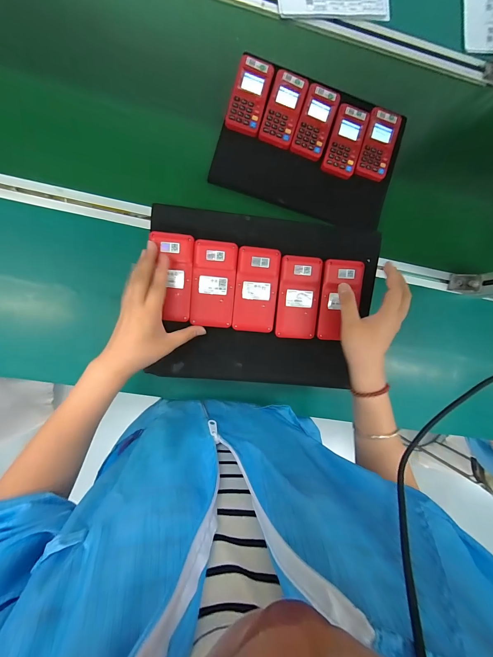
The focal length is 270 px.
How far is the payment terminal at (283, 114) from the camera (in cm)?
48.9
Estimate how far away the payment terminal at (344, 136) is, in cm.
50.3
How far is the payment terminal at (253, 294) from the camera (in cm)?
39.1
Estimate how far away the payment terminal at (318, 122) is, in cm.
49.8
